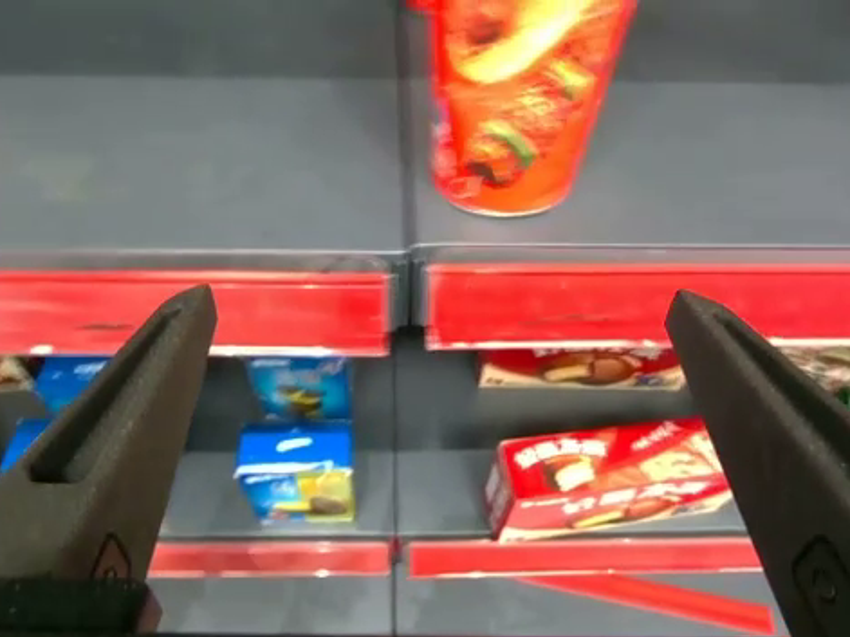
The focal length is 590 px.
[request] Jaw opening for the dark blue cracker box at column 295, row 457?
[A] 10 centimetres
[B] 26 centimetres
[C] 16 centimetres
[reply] [A]
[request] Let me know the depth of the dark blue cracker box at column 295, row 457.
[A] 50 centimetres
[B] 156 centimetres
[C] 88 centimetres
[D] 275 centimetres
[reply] [A]
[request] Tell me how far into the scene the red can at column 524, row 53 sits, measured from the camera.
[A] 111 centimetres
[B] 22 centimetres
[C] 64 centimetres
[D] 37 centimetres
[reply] [B]
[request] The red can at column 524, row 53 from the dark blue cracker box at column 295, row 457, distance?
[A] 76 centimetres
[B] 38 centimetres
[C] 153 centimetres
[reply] [B]
